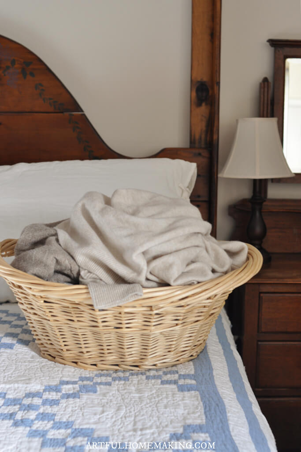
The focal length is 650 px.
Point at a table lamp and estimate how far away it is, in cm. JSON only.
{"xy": [256, 166], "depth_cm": 228.1}
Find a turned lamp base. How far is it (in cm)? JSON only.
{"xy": [257, 220], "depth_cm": 236.1}
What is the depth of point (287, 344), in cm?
220.6
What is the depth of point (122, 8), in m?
2.452
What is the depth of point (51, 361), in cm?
163.6
